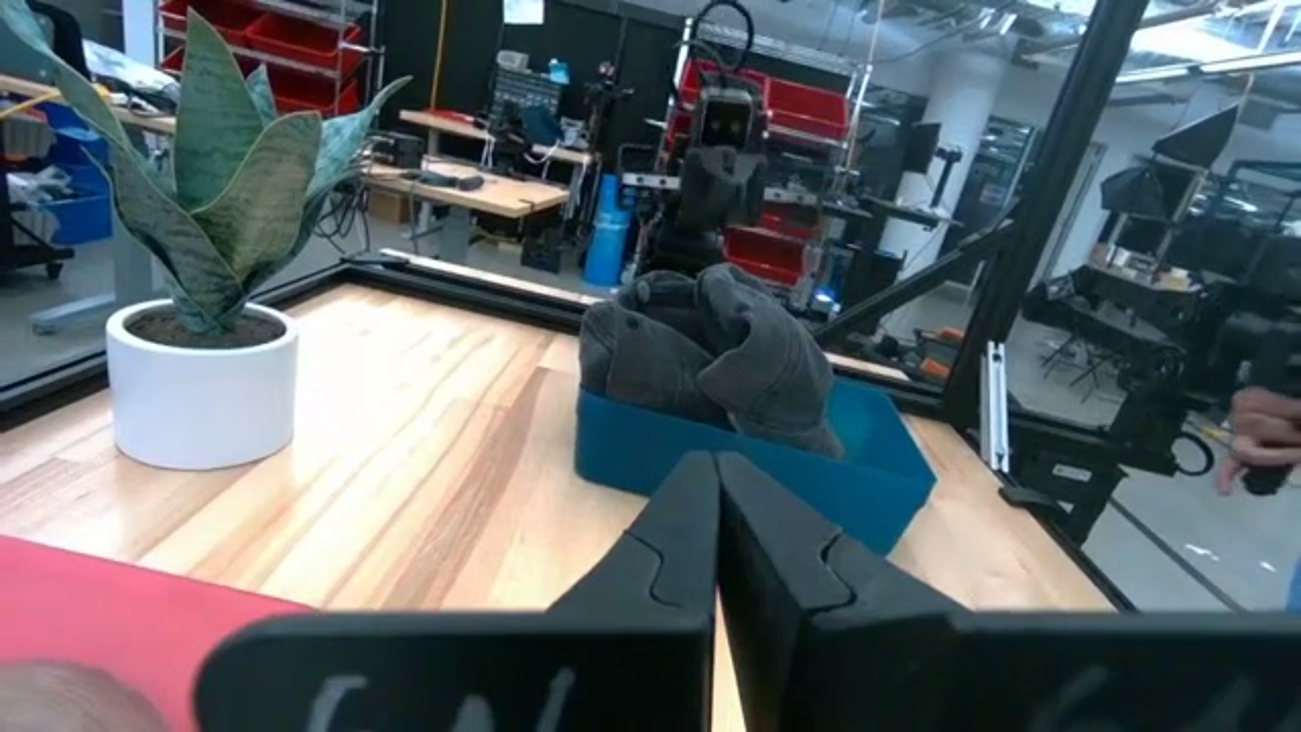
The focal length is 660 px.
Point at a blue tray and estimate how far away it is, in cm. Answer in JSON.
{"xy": [869, 489], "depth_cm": 44.7}
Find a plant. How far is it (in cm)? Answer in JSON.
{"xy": [218, 214], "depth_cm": 33.8}
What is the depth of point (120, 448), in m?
0.39
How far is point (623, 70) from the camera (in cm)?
461.1
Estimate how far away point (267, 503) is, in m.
0.37
